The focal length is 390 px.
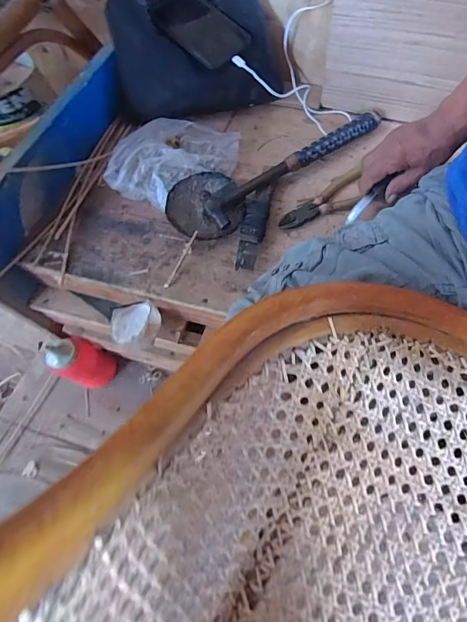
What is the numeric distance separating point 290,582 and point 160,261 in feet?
1.058

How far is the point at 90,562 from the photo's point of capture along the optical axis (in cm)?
23.2

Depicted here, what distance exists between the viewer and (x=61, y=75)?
0.878 m

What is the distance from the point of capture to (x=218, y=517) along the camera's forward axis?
30.3cm

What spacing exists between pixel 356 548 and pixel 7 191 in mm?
472

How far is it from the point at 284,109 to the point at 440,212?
0.348 m

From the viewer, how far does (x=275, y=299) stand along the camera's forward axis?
29.7cm

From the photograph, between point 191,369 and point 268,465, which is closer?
point 191,369

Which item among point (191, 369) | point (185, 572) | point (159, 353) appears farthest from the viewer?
point (159, 353)

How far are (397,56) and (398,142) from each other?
0.181m

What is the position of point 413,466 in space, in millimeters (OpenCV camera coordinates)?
(135, 106, 304)

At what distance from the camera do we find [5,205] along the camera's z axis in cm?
47.1

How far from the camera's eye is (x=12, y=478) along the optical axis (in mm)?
744

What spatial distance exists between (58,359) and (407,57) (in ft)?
2.124

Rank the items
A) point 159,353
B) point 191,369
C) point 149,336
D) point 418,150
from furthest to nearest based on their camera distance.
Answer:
point 159,353 > point 149,336 > point 418,150 > point 191,369

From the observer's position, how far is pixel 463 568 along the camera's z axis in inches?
11.70

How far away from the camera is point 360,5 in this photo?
42.0cm

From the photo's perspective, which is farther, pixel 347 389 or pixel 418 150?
pixel 418 150

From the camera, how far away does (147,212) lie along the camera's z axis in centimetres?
51.7

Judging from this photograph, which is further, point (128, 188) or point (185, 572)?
point (128, 188)

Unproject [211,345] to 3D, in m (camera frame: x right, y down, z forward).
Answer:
(-0.011, 0.017, 0.275)

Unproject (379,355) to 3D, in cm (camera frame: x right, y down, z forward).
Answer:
(11.7, 3.1, 30.9)

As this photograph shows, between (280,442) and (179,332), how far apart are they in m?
0.255
